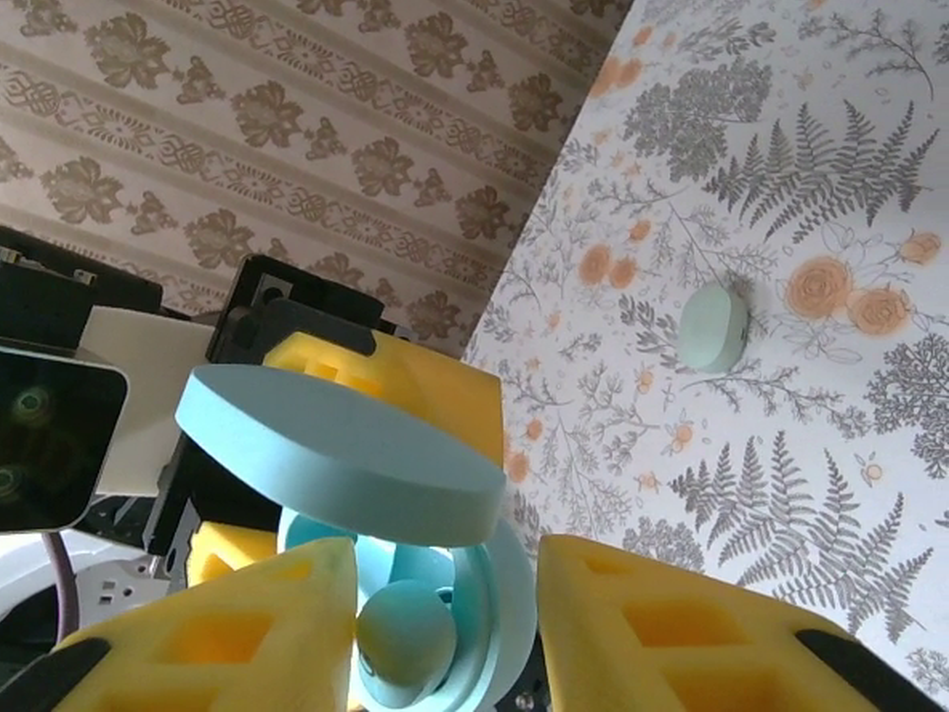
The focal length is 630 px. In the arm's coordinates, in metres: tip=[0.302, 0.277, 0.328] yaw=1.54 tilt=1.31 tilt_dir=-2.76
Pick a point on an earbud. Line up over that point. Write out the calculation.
Earbud: at (406, 637)
Going straight down, the gripper lands at: (474, 569)
Error right in the image ≈ -0.006 m
Error up in the image ≈ -0.009 m
Image right, in the arm's axes = (cos(yaw), sin(yaw)) = (cos(1.54), sin(1.54)) = (0.031, 1.000)
Image up, in the arm's axes = (-sin(yaw), cos(yaw)) = (-1.000, 0.031)
Move = error right · image right + error up · image up = -0.006 · (0.031, 1.000) + (-0.009) · (-1.000, 0.031) = (0.009, -0.006) m
New position = tip + move = (0.302, 0.277) + (0.009, -0.006) = (0.311, 0.271) m
Distance to move = √(0.009² + (-0.006)²) = 0.011 m
Already lined up (within 0.02 m)? 0.011 < 0.02, so yes
